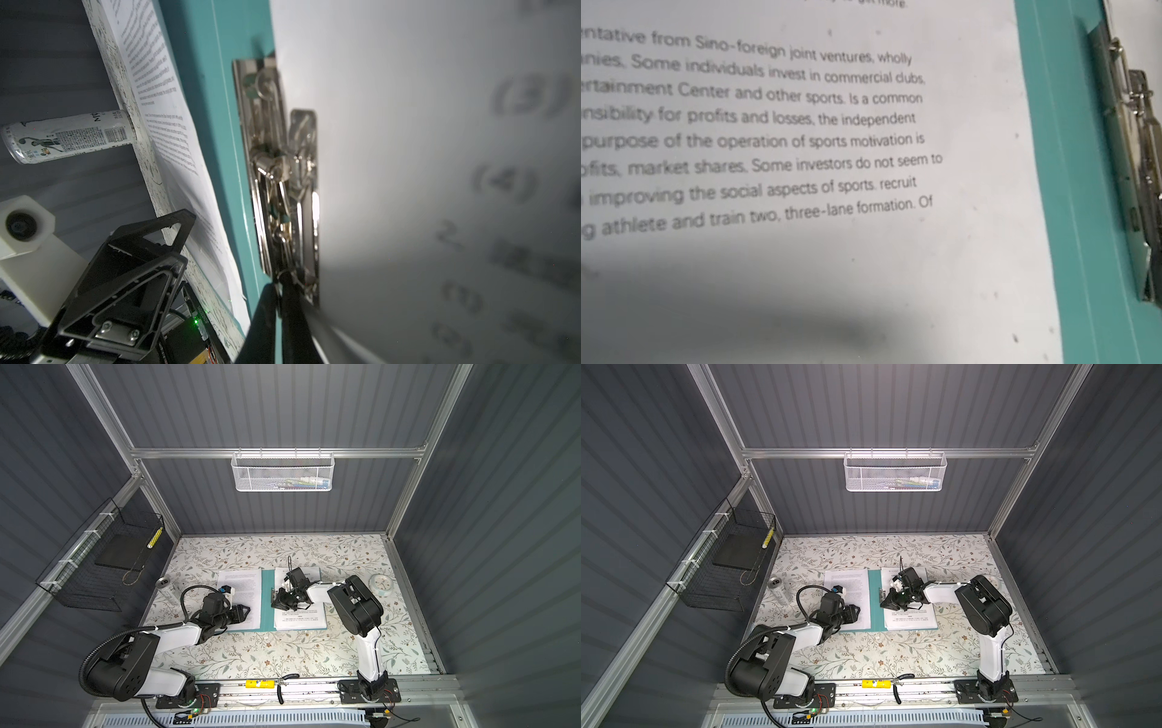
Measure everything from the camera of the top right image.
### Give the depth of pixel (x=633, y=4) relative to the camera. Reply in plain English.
The camera is 108 millimetres from pixel (x=633, y=4).

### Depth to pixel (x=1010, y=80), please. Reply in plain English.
151 millimetres.

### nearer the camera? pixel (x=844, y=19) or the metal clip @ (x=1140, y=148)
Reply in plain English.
That's pixel (x=844, y=19).

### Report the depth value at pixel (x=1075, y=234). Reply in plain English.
Roughly 150 millimetres.

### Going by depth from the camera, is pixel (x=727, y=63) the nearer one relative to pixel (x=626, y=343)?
No

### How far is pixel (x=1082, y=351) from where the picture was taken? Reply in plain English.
141 millimetres from the camera.

